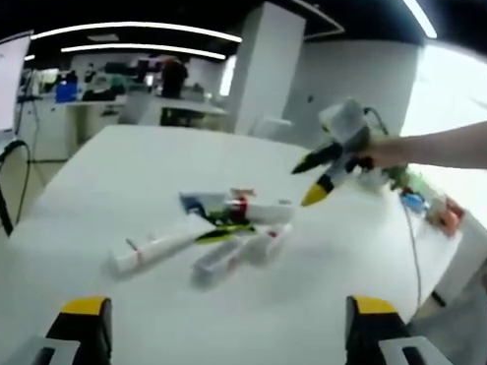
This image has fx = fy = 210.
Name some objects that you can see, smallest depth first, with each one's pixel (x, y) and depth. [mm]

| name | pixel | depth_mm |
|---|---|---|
| white tube | [158, 244] | 283 |
| white tube | [282, 212] | 439 |
| white chair | [268, 128] | 1302 |
| white chair | [137, 104] | 1788 |

